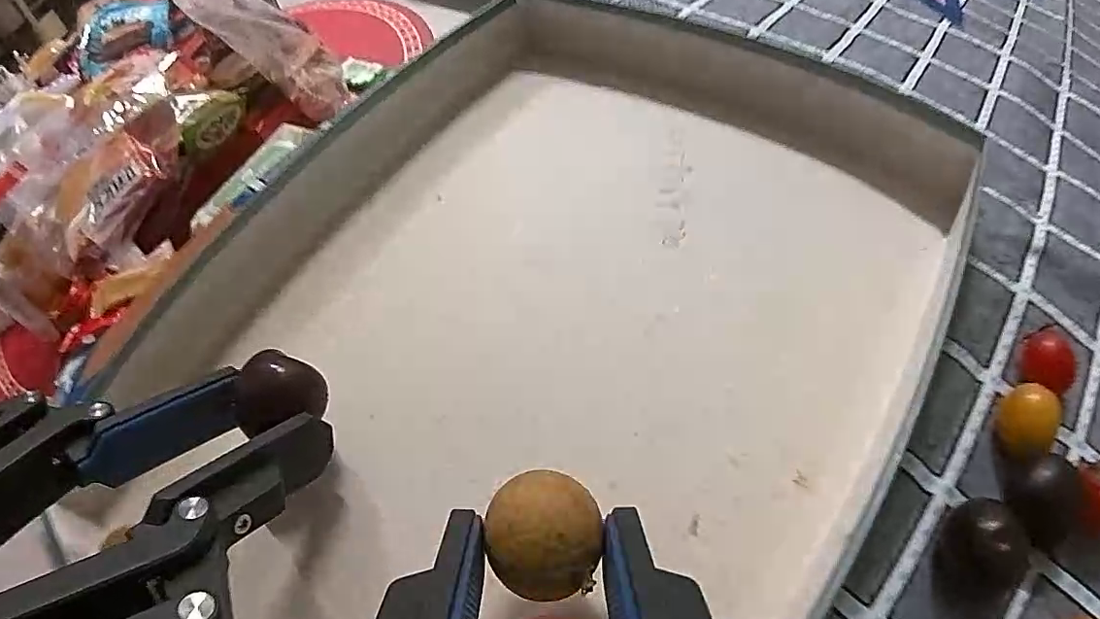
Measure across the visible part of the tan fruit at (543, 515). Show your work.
True size ≈ 2.8 cm
Edges: (543, 469), (543, 602)
Size in pixels = 602 - 469 = 133 px
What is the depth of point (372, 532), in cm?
15.9
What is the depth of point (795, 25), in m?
0.243
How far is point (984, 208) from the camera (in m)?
0.174
